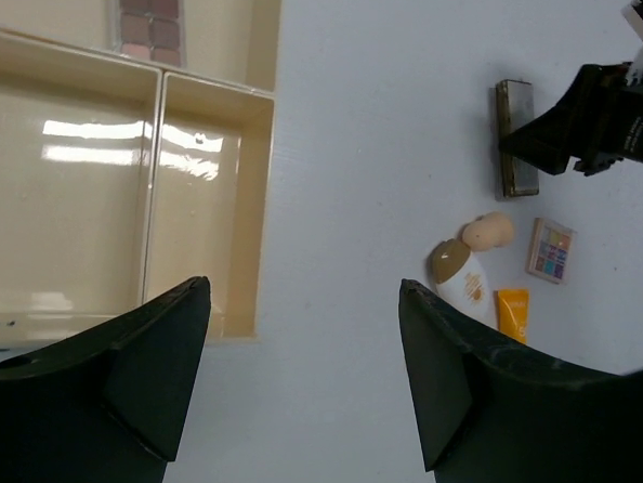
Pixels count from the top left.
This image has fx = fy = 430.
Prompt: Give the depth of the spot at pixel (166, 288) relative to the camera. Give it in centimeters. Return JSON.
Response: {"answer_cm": 32.5}

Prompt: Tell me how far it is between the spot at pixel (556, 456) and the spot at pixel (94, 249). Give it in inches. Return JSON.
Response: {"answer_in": 12.2}

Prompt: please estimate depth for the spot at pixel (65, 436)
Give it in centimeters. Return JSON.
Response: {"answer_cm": 6.6}

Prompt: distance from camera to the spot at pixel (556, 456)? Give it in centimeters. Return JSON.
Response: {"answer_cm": 5.6}

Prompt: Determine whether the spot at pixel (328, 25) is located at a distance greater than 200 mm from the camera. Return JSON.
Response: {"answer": true}

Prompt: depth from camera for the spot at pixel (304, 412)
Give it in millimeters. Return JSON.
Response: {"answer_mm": 385}

